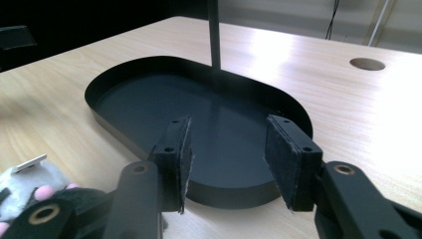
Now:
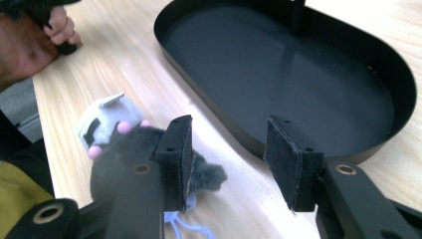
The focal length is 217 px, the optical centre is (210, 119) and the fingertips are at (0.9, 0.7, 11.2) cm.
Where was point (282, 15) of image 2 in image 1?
[205, 78]
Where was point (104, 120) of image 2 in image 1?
[16, 189]
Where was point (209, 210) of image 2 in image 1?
out of view
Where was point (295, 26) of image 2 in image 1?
[216, 86]
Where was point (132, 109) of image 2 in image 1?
[57, 173]
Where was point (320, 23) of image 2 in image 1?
[236, 82]
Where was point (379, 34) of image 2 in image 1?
[280, 89]
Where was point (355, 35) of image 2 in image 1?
[263, 88]
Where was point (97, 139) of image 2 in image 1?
[4, 214]
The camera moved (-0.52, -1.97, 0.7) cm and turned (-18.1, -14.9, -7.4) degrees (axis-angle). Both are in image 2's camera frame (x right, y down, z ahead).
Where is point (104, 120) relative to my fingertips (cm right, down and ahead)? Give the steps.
Same point in image 1: (16, 189)
Lens distortion: small
Without the rotation = (16, 189) rotated by (18.1, 14.9, 7.4) degrees = (102, 95)
Parallax in y = 95 - 120 = -25 px
Pixels from centre = 95 - 119 = -24 px
Depth = (focal length * move down - pixels from centre * move ahead) / parallax = (217 * (-1.97) - (-24) * 0.7) / (-25) = (-427.49 - (-16.8)) / (-25) = -410.69 / (-25) = 16.4 cm
Right of the camera = (x - centre x) * depth / focal length = (104 - 210) * 16.4 / 217 = -8.0 cm
Down from the camera = (y - centre y) * depth / focal length = (120 - 119) * 16.4 / 217 = 0.1 cm
From the fingertips = (right, down, depth) - fingertips = (-8.0, 0.1, 16.4) - (0.9, 0.7, 11.2) = (-8.9, -0.6, 5.2) cm
Between the fingers? no
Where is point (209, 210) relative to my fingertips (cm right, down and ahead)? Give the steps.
Same point in image 1: out of view, so can't triangulate
Depth by eye ~ 16.8 cm
Right of the camera = (x - centre x) * depth / focal length = (209 - 210) * 16.8 / 217 = -0.1 cm
Down from the camera = (y - centre y) * depth / focal length = (210 - 119) * 16.8 / 217 = 7.0 cm
From the fingertips = (right, down, depth) - fingertips = (-0.1, 7.0, 16.8) - (0.9, 0.7, 11.2) = (-1.0, 6.3, 5.6) cm
Between the fingers? no
